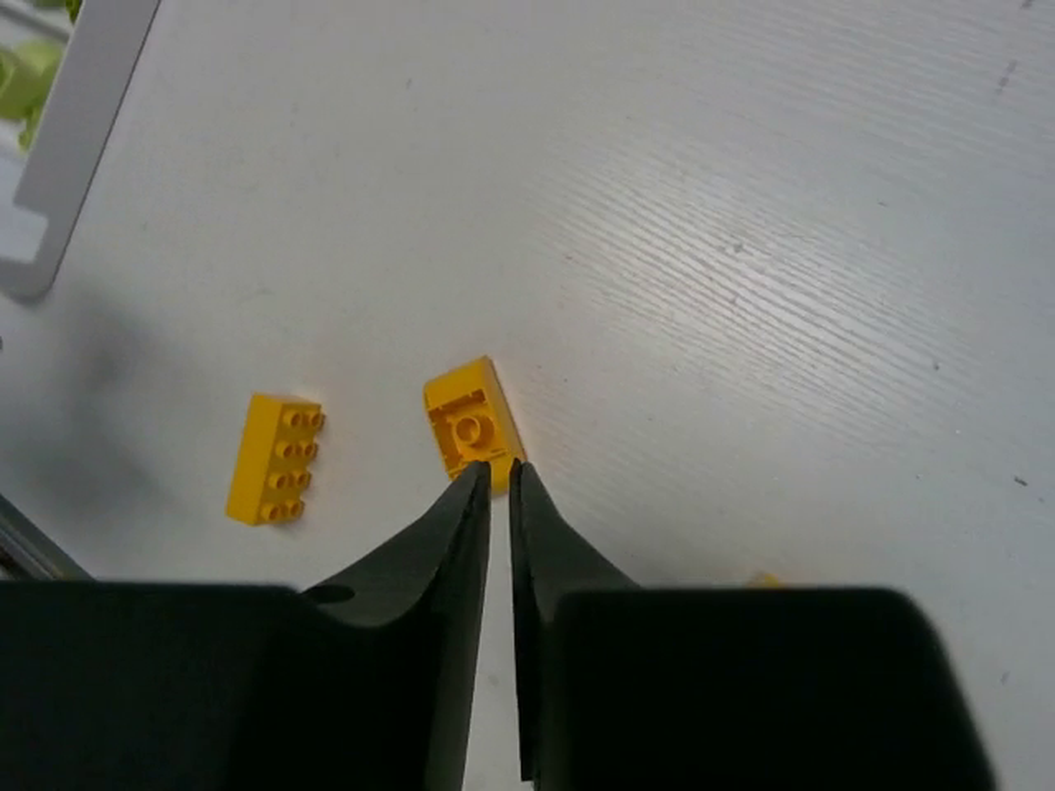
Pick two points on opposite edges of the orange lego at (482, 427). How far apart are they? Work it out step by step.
Actual size ≈ 3.7 cm
Endpoints: (437, 443), (512, 418)
Size in pixels = √((512 − 437)² + (443 − 418)²) = 79 px
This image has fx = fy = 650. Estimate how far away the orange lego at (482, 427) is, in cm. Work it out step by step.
Depth = focal length × actual size / size in pixels = 650 × 3.7 / 79 = 30.4 cm
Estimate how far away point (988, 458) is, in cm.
24.5
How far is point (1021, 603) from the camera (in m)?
0.241
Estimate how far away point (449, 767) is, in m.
0.076
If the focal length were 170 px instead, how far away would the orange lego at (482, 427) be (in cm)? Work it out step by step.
Depth = focal length × actual size / size in pixels = 170 × 3.7 / 79 = 8.0 cm
